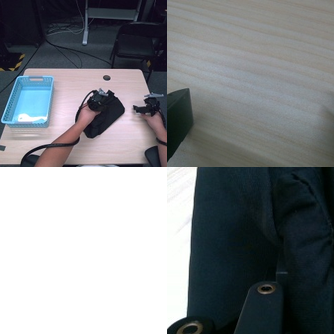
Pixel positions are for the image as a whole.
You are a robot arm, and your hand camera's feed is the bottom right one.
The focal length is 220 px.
The distance from the camera to the point at (293, 272) is 7.9 cm.
From the viewpoint of this photo, the point at (241, 253) is 16.8 cm away.
Seen from the camera, the black fabric located at (307, 226) lies at a depth of 8.0 cm.
Looking through the camera, the point at (188, 179) is about 22.0 cm away.
The camera is separated from the point at (322, 235) by 7.7 cm.
The point at (176, 233) sits deeper in the scene than the point at (249, 329), by 13.5 cm.
The distance from the point at (322, 235) to the black fabric located at (307, 226) is 0.7 cm.
The point at (315, 204) sits 8.1 cm from the camera.
